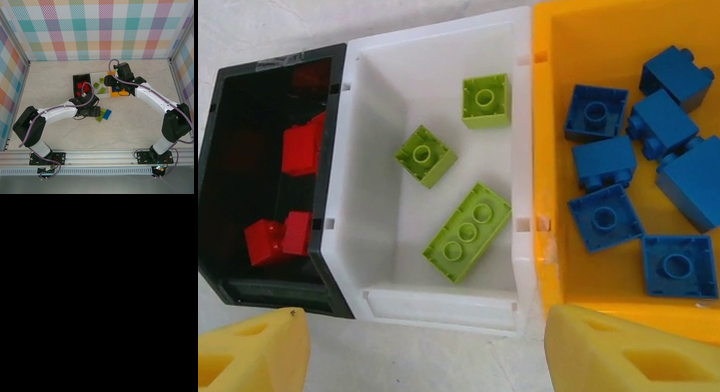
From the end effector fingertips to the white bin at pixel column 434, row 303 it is 151 mm.
